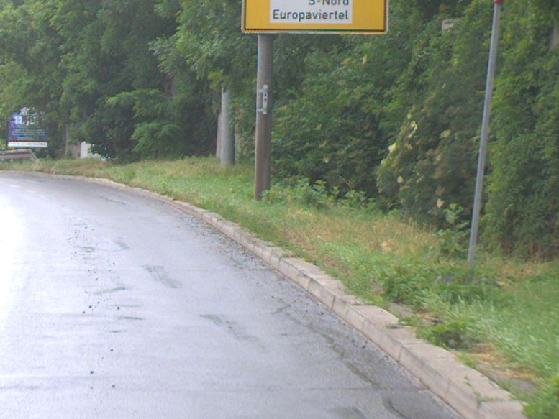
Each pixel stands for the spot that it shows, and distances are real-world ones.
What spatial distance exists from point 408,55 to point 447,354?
30234 millimetres

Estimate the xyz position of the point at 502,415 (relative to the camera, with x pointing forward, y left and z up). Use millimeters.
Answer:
(11830, -1060, -974)

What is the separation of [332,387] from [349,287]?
5972 mm

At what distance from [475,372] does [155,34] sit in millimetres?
59084

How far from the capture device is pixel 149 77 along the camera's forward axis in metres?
74.1

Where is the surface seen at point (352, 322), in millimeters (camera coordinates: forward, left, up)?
(17946, -529, -813)

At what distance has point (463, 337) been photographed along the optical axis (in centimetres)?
1477

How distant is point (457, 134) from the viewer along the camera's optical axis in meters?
35.1

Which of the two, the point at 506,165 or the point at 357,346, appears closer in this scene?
the point at 357,346

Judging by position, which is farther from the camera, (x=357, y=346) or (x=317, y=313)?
(x=317, y=313)

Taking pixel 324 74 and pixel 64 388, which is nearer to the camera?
pixel 64 388

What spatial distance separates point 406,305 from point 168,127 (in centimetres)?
5037

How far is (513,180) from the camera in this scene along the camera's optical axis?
111ft

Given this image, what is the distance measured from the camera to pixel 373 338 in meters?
16.6

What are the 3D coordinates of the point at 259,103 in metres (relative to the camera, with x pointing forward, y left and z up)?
(56.30, 0.46, 2.41)

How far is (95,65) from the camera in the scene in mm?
77952

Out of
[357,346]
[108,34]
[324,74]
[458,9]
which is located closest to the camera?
[357,346]

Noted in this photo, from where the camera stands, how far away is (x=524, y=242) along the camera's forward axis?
27.8m

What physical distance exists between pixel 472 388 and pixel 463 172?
69.5ft

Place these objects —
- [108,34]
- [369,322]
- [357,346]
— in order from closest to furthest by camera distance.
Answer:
[357,346] < [369,322] < [108,34]

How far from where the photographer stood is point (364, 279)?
19991 millimetres

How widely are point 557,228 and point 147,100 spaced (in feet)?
156

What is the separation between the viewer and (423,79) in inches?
1689
